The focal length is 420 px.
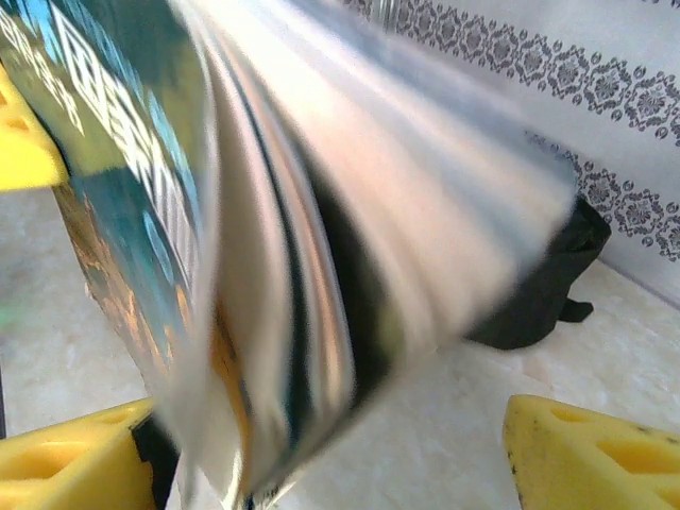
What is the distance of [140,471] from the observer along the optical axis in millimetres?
78

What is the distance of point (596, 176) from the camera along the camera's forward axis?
1.979 feet

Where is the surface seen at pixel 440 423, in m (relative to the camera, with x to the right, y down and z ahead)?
(0.092, 0.151, 0.385)

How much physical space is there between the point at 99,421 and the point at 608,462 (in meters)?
0.088

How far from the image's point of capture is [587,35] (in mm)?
558

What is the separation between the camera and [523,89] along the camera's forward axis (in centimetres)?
65.4

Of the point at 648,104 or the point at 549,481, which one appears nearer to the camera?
the point at 549,481

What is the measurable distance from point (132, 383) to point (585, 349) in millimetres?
480

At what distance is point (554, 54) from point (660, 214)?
10.55 inches

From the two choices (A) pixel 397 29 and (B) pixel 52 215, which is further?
(A) pixel 397 29

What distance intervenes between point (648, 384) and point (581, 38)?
451mm

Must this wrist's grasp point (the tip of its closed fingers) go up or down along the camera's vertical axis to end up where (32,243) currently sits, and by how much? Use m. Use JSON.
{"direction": "up", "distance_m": 0.055}

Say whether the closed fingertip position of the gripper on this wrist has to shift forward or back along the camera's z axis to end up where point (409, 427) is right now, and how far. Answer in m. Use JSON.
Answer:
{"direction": "forward", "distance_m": 0.286}

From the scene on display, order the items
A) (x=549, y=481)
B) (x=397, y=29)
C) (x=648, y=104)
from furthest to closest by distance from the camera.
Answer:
(x=397, y=29) > (x=648, y=104) > (x=549, y=481)

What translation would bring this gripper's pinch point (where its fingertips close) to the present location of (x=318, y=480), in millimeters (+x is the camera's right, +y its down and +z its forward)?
(-18, 144, 243)

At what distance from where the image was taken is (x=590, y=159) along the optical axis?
1.979 ft

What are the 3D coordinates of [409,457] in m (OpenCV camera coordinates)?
(0.060, 0.170, 0.358)

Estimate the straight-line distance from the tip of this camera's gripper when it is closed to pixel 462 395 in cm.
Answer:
35.2

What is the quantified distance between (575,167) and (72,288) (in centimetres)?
69.5

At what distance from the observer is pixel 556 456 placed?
0.239 ft

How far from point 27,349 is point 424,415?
389mm

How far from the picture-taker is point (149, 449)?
81 millimetres

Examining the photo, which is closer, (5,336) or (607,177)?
(5,336)

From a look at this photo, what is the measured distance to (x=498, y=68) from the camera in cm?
67.7

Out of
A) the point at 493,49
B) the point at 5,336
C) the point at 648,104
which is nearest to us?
the point at 5,336

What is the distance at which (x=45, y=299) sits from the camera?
1.482 ft

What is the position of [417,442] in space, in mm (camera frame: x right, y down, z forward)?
(68, 162, 369)
